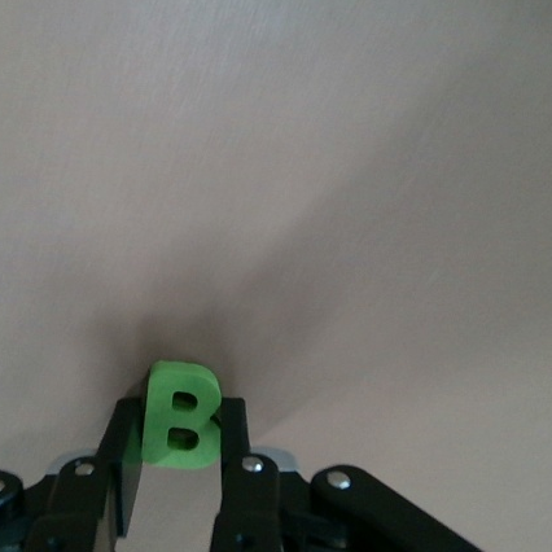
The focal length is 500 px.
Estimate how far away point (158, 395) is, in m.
0.148
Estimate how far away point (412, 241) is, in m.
0.160
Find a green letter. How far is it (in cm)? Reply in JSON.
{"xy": [182, 436], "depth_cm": 15.7}
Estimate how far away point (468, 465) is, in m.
0.174
